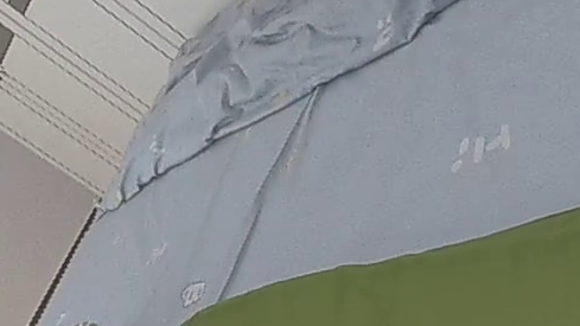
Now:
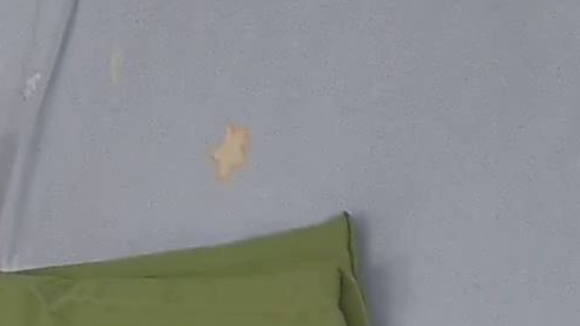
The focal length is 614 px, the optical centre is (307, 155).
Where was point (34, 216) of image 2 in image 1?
out of view
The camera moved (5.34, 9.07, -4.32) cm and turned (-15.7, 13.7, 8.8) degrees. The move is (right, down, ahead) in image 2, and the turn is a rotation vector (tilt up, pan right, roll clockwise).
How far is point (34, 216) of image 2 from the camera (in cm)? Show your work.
Same point in image 1: out of view, so can't triangulate
Depth by eye ≈ 56.0 cm
